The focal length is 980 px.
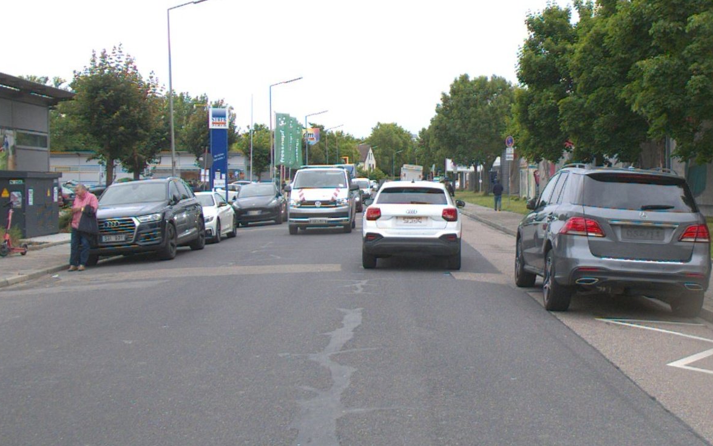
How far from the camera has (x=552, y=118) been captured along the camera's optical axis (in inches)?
1607

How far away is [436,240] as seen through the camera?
54.5 feet

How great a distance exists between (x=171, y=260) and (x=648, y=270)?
11.9 meters

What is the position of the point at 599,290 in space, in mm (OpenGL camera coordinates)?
(2893, -772, -11530)

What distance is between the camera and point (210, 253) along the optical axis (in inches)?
896

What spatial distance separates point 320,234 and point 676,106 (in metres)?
11.1

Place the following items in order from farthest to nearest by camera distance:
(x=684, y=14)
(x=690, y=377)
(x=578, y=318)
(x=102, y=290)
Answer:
(x=684, y=14)
(x=102, y=290)
(x=578, y=318)
(x=690, y=377)

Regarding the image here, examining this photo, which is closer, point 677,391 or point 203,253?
point 677,391

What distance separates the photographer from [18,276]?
18658mm

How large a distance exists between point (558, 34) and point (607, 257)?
32180mm

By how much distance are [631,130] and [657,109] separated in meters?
12.3

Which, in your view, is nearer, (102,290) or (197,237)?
(102,290)

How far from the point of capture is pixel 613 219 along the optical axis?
36.9ft

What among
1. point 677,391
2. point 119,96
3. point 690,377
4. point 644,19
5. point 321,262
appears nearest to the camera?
point 677,391

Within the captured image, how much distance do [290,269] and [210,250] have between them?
6.53 metres

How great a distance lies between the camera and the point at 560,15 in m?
42.2

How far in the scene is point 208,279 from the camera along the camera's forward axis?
1631cm

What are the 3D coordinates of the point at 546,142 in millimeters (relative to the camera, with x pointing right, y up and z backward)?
(8334, 3374, -42483)

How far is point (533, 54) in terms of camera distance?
1625 inches

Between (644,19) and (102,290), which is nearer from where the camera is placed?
(102,290)

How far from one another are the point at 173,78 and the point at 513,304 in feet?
99.4

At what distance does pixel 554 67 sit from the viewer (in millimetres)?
41004

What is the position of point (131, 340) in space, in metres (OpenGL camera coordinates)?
(-2.19, -1.09, -9.90)
